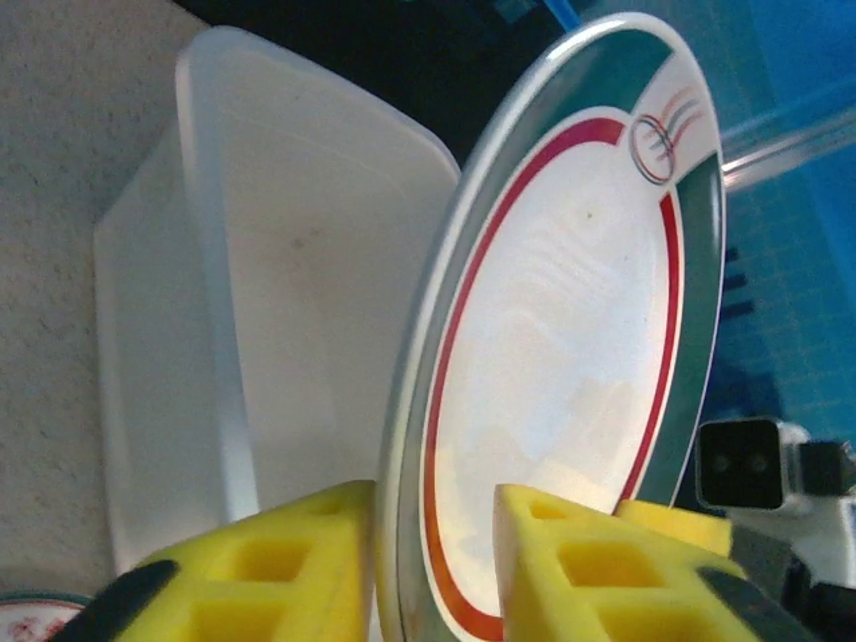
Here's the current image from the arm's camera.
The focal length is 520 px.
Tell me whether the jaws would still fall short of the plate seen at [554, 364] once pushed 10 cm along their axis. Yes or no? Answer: no
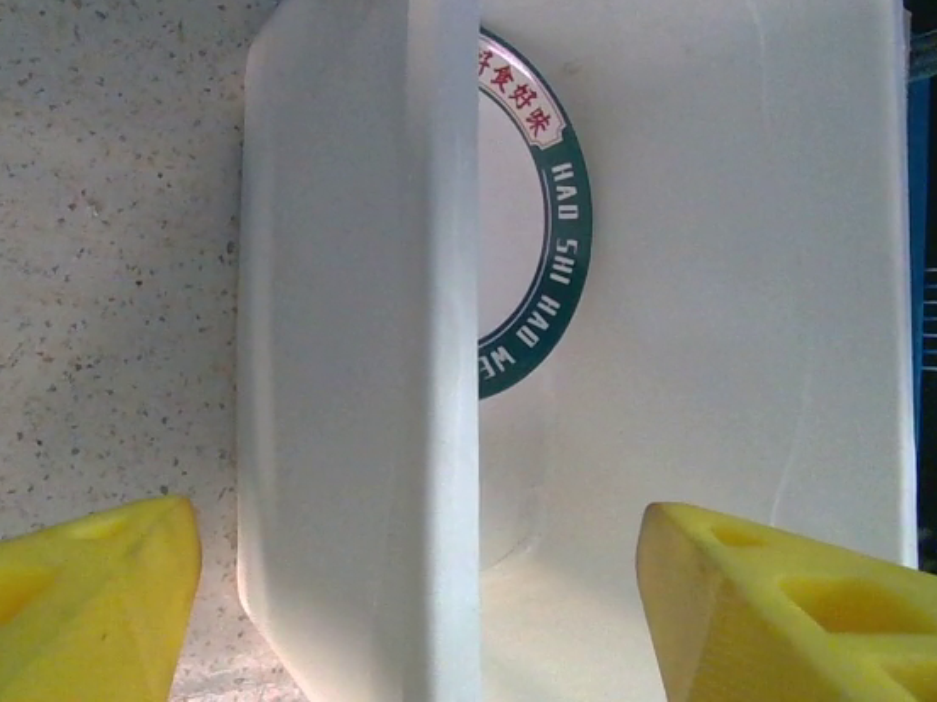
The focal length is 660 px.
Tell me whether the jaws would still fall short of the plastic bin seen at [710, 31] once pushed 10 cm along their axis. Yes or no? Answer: yes
